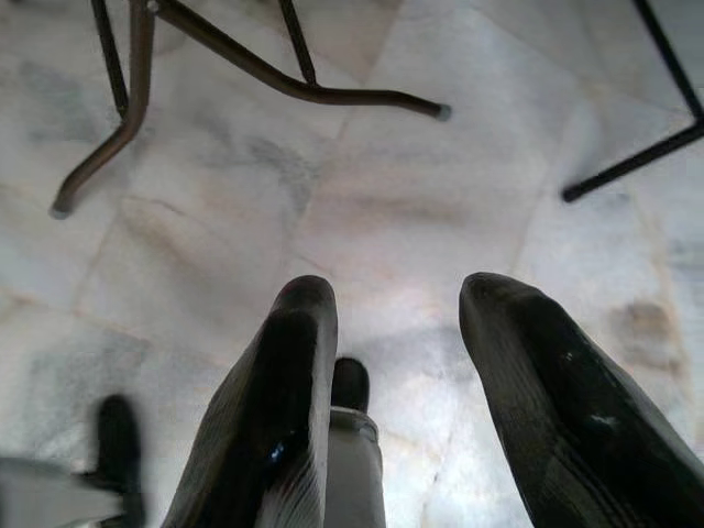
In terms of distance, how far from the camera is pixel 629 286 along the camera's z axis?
2.174ft

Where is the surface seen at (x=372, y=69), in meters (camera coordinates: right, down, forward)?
(0.033, -0.316, 0.725)

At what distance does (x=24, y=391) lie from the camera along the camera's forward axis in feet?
2.185

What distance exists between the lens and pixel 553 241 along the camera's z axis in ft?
2.206

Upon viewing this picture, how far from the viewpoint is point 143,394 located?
0.657 meters

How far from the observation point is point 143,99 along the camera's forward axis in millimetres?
498

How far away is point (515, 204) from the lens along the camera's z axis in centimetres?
68.1

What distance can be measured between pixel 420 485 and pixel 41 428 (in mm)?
564

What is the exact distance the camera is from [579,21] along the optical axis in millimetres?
814

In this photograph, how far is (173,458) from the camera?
2.112 ft

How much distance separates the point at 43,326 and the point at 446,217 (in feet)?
2.098

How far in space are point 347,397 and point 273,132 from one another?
16.67 inches

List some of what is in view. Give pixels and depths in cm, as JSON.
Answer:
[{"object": "pale floor", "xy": [417, 209], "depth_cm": 68.2}, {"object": "dark table legs", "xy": [254, 70], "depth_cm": 47.3}]

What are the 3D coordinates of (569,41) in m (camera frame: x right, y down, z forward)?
(0.392, -0.400, 0.794)

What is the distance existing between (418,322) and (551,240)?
24.0cm
